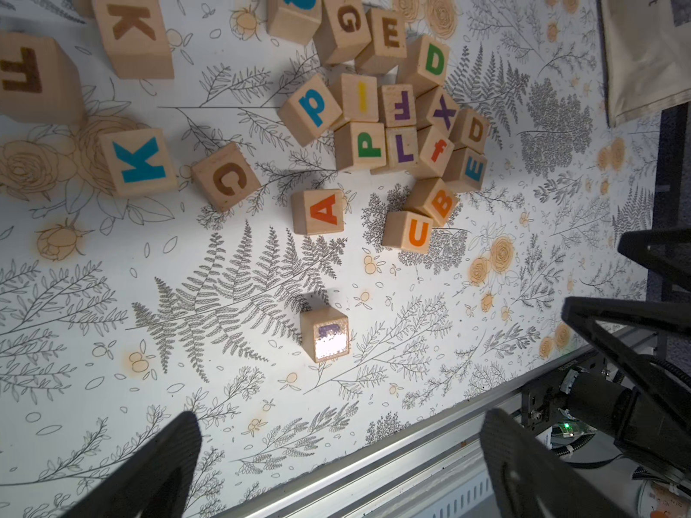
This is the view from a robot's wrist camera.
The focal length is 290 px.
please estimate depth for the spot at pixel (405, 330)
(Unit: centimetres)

Close to 28.9 cm.

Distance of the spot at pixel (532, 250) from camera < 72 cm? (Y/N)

Y.

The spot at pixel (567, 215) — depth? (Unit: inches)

Looks like 15.7 in.

